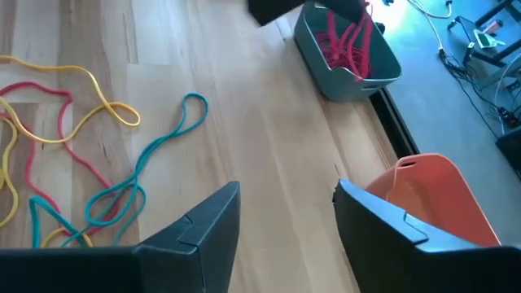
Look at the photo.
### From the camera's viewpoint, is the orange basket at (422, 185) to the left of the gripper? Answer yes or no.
no

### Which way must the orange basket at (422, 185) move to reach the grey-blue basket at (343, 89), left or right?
left

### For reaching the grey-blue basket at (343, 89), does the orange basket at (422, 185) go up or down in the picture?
up

